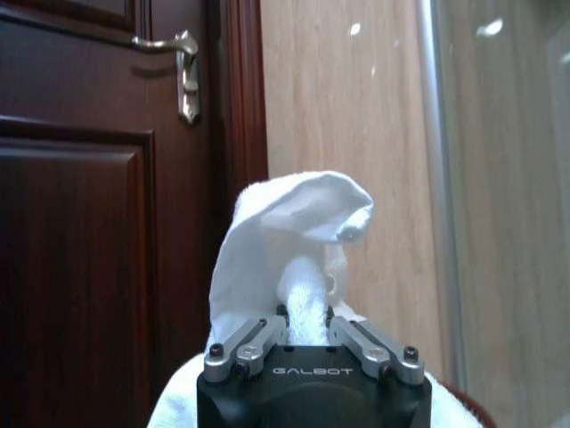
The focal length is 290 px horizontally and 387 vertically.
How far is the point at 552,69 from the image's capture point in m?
1.218

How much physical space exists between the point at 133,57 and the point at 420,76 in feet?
2.386

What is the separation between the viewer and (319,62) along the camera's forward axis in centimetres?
66.3

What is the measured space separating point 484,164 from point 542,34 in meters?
0.659

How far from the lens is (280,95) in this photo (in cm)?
61.1

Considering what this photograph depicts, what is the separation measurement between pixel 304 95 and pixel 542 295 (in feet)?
3.462

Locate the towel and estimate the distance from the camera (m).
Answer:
(294,251), 0.202 m

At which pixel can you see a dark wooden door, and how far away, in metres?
(80,224), 0.520 metres

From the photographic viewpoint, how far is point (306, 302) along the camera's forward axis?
0.187 m

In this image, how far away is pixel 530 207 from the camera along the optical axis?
3.473 ft

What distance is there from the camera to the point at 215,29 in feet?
2.017

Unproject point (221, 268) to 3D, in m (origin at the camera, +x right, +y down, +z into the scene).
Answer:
(-0.047, 0.028, 0.204)

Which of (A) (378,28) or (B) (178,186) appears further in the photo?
(A) (378,28)

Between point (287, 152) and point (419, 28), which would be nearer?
point (287, 152)

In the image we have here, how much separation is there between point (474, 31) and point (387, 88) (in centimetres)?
45.9

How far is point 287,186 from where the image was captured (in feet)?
0.655

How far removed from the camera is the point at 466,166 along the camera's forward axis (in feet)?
2.880

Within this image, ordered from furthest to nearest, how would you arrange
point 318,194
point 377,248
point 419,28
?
point 419,28 → point 377,248 → point 318,194

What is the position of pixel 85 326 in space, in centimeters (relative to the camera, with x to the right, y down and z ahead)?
(-36.2, 14.9, 51.5)
